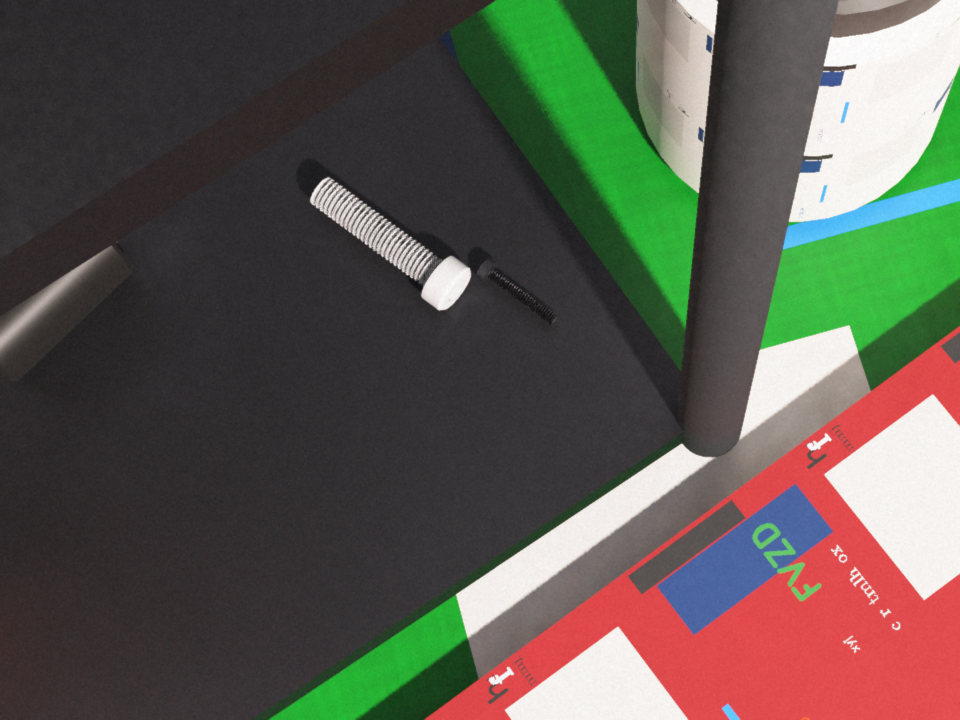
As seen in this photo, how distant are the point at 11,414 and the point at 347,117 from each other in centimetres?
10.9

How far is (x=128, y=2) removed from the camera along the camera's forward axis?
219 mm

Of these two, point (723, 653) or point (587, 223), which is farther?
point (587, 223)

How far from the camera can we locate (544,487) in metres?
0.498

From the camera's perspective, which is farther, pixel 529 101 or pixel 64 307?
pixel 529 101

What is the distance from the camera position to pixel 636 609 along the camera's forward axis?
49.0 cm

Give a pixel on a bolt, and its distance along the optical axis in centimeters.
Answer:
(514, 290), 50.7 centimeters

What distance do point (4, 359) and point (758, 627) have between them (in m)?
0.185

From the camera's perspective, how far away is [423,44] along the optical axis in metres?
0.228

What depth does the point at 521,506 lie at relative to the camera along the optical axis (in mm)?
497

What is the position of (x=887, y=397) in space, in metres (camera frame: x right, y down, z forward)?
(0.096, 0.009, 0.500)

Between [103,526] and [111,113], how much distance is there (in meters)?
0.298

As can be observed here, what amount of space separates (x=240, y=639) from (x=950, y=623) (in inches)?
6.43

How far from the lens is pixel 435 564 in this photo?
1.623 ft

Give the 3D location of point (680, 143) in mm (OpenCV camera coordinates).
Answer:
(47, -51, 502)

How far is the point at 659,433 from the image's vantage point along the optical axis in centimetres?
50.0

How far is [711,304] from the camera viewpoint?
0.394 metres
